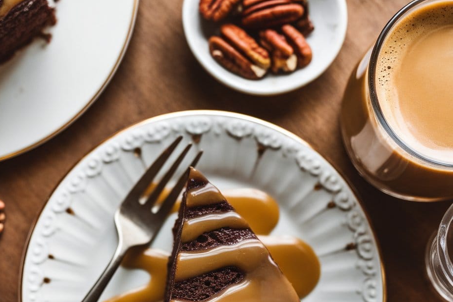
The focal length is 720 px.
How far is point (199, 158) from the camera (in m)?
0.378
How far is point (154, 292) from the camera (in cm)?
38.8
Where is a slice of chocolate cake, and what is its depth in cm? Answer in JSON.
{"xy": [219, 297], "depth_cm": 35.0}
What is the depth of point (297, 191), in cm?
38.3
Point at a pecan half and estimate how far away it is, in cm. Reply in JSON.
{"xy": [273, 16], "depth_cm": 37.8}
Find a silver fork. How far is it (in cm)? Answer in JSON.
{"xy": [130, 235], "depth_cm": 38.2}
